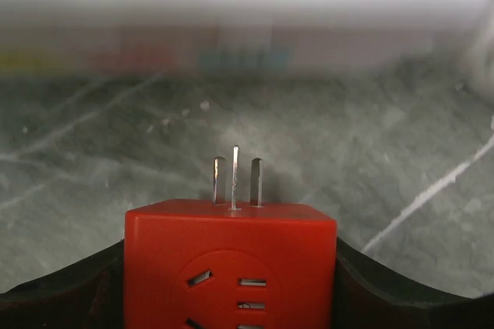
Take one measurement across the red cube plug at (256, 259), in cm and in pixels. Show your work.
Physical size: about 5.8 cm
Edges: (124, 259), (335, 259)
Apparent size = 335 - 124 = 211 px
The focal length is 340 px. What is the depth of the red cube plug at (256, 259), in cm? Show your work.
Distance from the camera = focal length * physical size / apparent size = 340 * 5.8 / 211 = 9.3 cm
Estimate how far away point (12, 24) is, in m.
0.171
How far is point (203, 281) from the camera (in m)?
0.080
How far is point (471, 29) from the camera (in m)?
0.148
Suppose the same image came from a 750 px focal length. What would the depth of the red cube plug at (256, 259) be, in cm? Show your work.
Distance from the camera = focal length * physical size / apparent size = 750 * 5.8 / 211 = 20.6 cm
